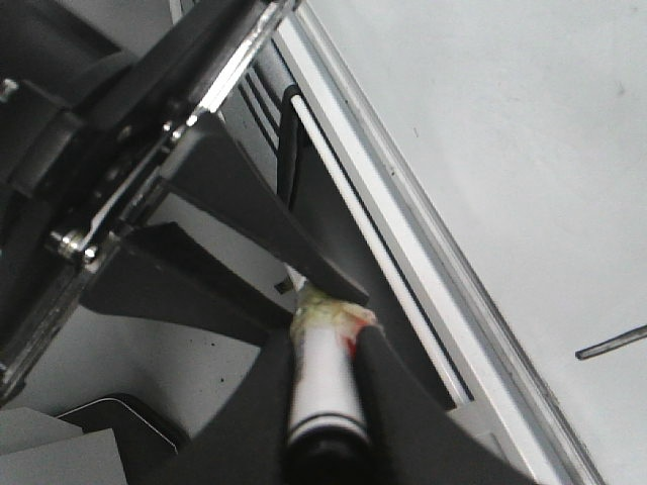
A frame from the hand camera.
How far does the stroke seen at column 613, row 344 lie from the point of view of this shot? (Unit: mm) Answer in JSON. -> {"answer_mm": 189}
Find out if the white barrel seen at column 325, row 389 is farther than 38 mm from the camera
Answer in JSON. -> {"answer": true}
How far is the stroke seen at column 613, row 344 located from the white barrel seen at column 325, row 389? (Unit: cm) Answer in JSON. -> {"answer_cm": 14.9}
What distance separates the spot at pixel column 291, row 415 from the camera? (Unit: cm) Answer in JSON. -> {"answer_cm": 8.2}
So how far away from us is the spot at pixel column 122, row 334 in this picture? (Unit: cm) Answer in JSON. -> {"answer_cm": 104.1}
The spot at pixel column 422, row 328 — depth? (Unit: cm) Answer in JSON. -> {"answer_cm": 34.7}
